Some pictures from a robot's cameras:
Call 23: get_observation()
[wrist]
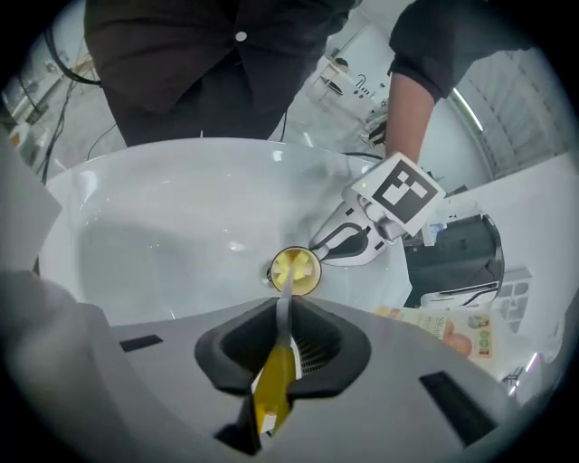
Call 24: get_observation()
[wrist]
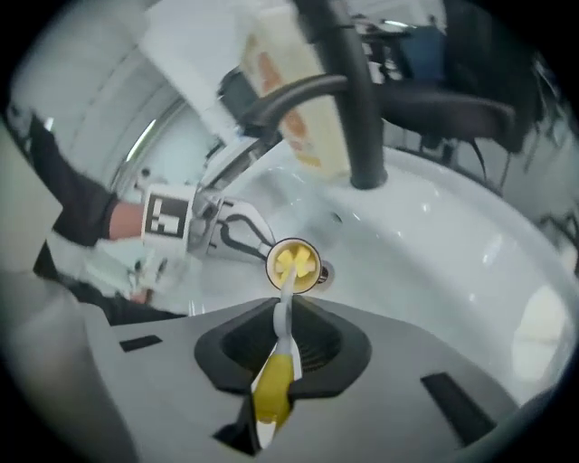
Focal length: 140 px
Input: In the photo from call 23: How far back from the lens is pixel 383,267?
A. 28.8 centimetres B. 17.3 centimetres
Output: A
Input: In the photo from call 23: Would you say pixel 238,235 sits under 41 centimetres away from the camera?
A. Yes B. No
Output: A
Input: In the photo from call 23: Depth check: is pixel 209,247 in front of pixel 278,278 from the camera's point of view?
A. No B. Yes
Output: A
